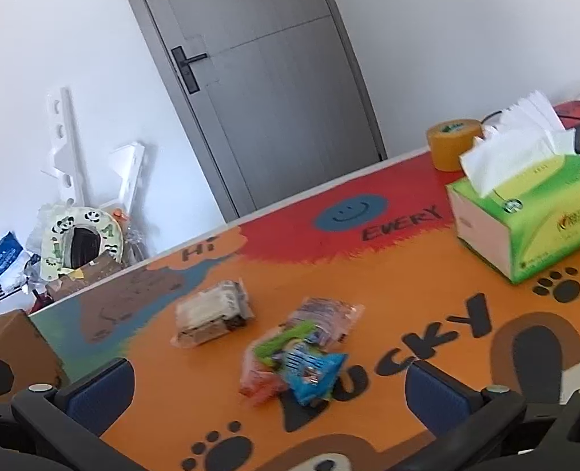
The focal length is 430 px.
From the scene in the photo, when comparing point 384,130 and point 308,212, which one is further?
point 384,130

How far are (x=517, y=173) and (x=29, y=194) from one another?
7.065 feet

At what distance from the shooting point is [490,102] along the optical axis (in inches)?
41.01

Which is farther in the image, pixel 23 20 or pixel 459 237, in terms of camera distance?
pixel 23 20

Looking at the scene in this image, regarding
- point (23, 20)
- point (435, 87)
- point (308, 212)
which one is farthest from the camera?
point (23, 20)

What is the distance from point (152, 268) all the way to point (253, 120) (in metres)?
1.483

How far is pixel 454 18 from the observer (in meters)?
1.007

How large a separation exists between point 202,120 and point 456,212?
172.1 centimetres

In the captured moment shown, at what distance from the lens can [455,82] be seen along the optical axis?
1.171 metres

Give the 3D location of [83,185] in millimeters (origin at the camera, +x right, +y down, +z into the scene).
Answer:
(-980, -250, 1870)

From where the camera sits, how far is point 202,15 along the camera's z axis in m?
1.747

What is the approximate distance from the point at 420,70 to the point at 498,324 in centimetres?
128.6

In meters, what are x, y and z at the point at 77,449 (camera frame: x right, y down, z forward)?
(-0.036, 0.037, 0.061)

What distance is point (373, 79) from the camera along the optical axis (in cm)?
184.0

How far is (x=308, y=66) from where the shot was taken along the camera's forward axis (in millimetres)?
1921

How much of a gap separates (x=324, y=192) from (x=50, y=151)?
1710 mm

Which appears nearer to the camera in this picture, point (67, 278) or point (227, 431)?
point (227, 431)

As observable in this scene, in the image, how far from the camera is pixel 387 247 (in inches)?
17.10

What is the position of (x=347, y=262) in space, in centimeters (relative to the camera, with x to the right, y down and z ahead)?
(5.9, 2.7, 43.4)

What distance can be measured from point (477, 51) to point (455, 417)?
113.8 centimetres

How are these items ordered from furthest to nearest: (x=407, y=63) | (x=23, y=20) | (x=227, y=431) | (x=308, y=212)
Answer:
(x=23, y=20), (x=407, y=63), (x=308, y=212), (x=227, y=431)

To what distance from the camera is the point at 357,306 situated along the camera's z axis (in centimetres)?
33.9

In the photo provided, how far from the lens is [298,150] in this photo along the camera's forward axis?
2.056 m
